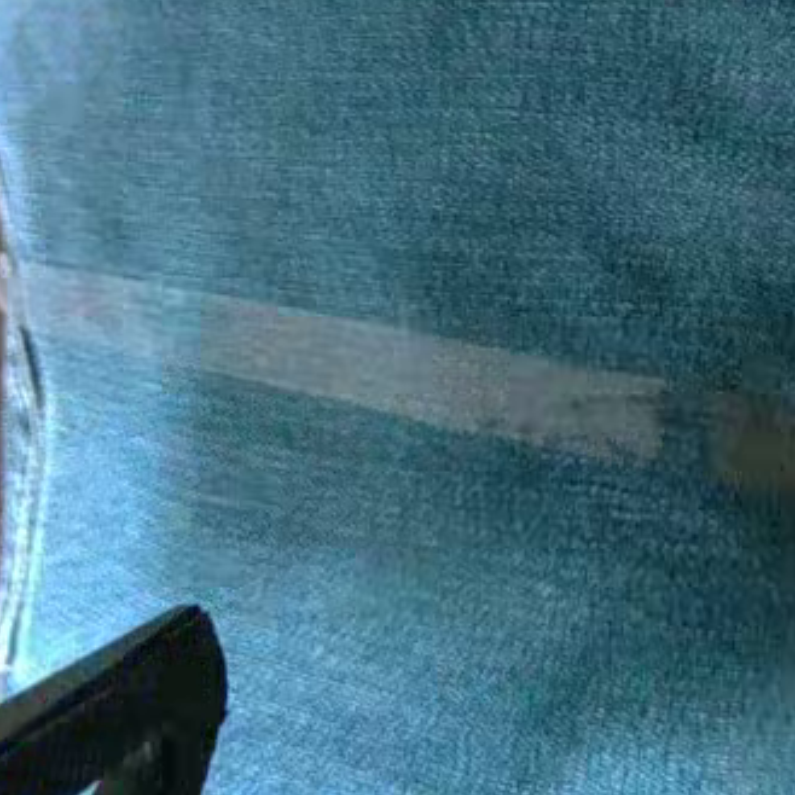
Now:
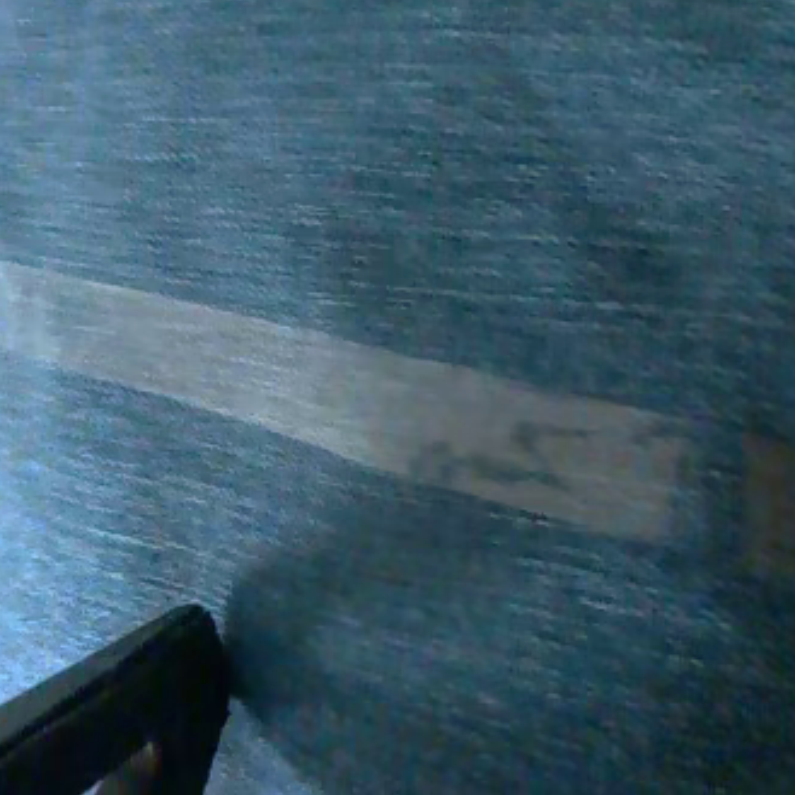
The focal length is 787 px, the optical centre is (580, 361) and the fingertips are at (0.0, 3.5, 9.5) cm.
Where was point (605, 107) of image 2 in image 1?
[621, 167]
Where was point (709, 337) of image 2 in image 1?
[695, 326]
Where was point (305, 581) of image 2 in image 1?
[386, 517]
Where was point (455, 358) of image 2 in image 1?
[512, 346]
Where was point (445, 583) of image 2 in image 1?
[509, 508]
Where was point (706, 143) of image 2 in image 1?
[693, 193]
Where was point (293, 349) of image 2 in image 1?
[383, 342]
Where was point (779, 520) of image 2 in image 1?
[746, 450]
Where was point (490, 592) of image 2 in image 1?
[543, 511]
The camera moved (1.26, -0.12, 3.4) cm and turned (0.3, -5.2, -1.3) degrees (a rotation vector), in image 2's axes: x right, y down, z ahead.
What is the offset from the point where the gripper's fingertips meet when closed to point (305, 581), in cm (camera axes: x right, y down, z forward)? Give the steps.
Same point in image 1: (386, 517)
Lens distortion: small
Corrected for the turn = (386, 517) rotated by (-0.3, 5.2, 1.3) degrees = (457, 515)
Shift in x = 457 − 305 = 152 px
Pixels from centre = 457 − 580 = -123 px
Depth = (focal length × move right − pixels from centre × move ahead) / shift = (787 × 1.26 − (-123) × 3.4) / 152 = (991.62 − (-418.2)) / 152 = 1409.82 / 152 = 9.3 cm
Right of the camera = (x − centre x) × depth / focal length = (305 − 580) × 9.3 / 787 = -3.2 cm
Down from the camera = (y − centre y) × depth / focal length = (581 − 361) × 9.3 / 787 = 2.6 cm
From the fingertips = (right, down, depth) − fingertips = (-3.2, 2.6, 9.3) − (0.0, 3.5, 9.5) = (-3.2, -0.9, -0.2) cm
Between the fingers? maybe
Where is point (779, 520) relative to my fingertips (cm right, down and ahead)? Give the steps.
Same point in image 1: (746, 450)
Lens distortion: small
Corrected for the turn = (746, 450) rotated by (-0.3, 5.2, 1.3) degrees = (820, 461)
Shift in y = 461 − 520 = -59 px
Pixels from centre = 461 − 361 = 100 px
Depth = (focal length × move down − pixels from centre × move ahead) / shift = (787 × (-0.12) − 100 × 3.4) / (-59) = (-94.44 − 340) / (-59) = -434.44 / (-59) = 7.4 cm
Right of the camera = (x − centre x) × depth / focal length = (779 − 580) × 7.4 / 787 = 1.9 cm
Down from the camera = (y − centre y) × depth / focal length = (520 − 361) × 7.4 / 787 = 1.5 cm
From the fingertips = (right, down, depth) − fingertips = (1.9, 1.5, 7.4) − (0.0, 3.5, 9.5) = (1.9, -2.0, -2.1) cm
Between the fingers? no
